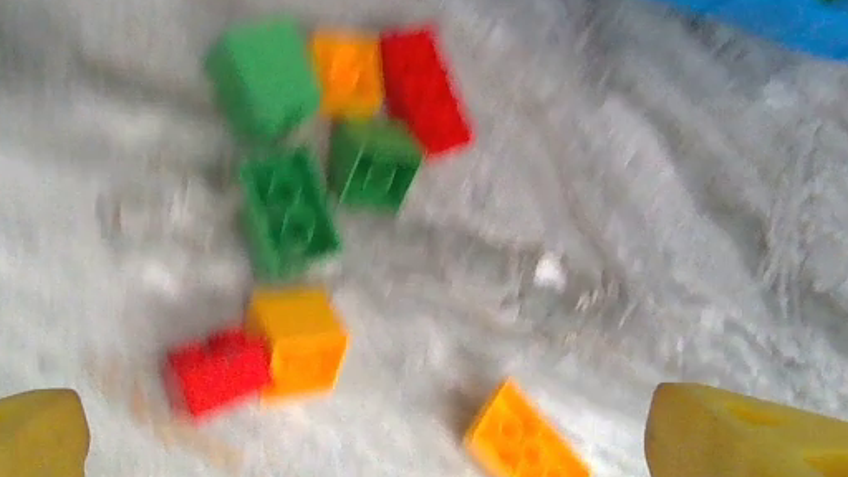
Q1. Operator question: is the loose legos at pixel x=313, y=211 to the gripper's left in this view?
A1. yes

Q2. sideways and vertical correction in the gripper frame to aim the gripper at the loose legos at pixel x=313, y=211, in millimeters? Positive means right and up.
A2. [-20, -55]

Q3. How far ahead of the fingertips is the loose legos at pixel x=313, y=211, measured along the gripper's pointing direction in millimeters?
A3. 165

